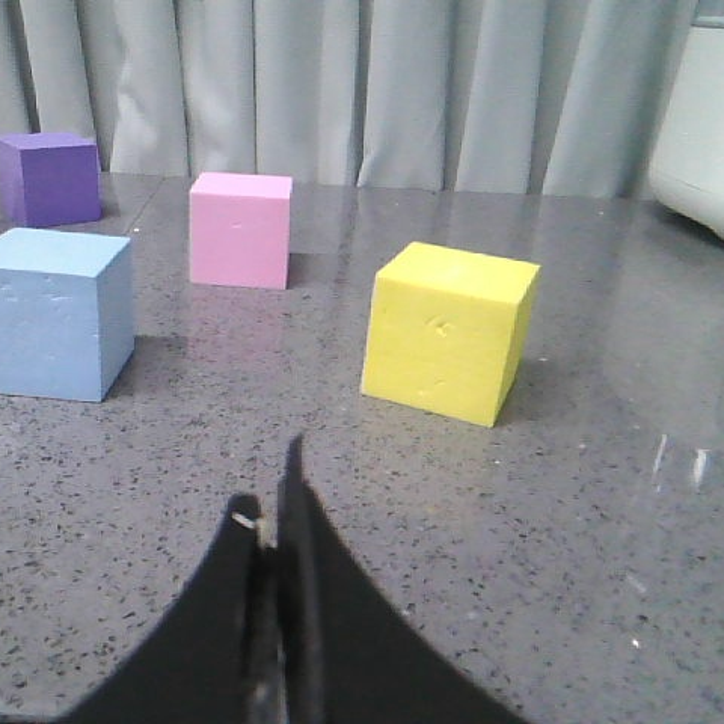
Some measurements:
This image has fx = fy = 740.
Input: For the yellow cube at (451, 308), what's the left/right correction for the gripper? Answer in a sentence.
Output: The lateral move that lines the hand up with the yellow cube at (451, 308) is 7.7 cm to the right.
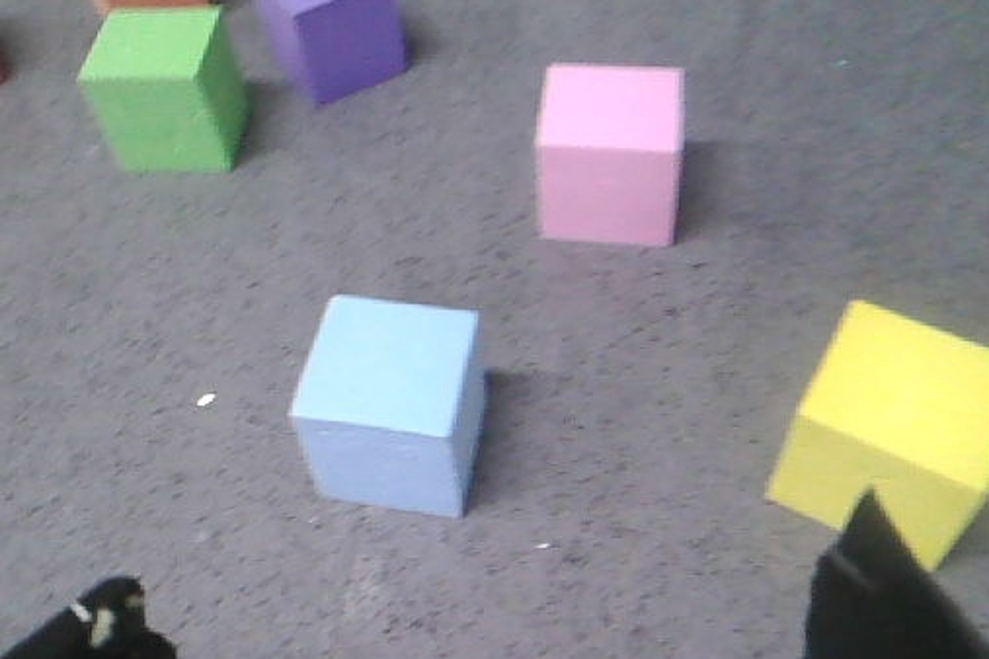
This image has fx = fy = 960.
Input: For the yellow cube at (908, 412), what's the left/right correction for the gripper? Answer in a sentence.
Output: The lateral move that lines the hand up with the yellow cube at (908, 412) is 14.6 cm to the right.
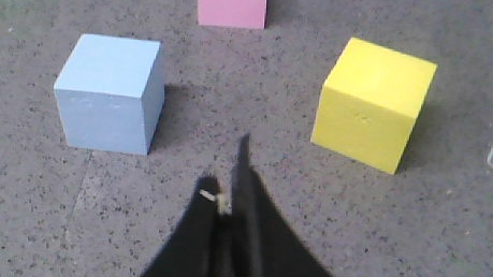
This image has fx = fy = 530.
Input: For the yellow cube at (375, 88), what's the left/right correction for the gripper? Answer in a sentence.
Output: The lateral move that lines the hand up with the yellow cube at (375, 88) is 9.8 cm to the right.
